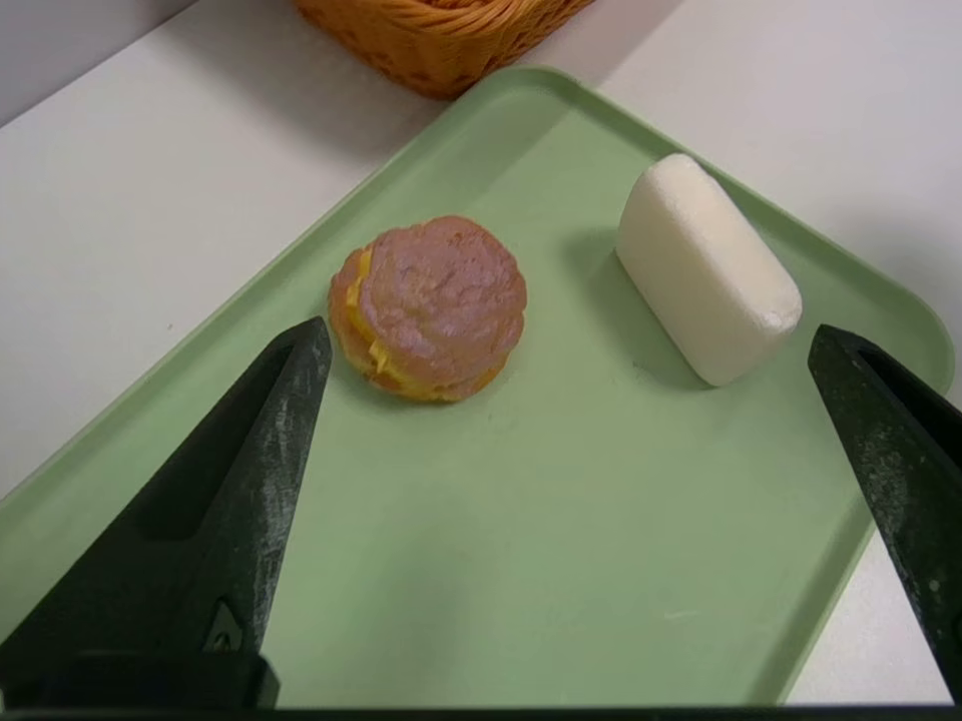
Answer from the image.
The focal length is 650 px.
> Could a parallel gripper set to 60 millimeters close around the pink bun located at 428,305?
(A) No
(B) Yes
(A) No
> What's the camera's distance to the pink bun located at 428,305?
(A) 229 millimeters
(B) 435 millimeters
(A) 229 millimeters
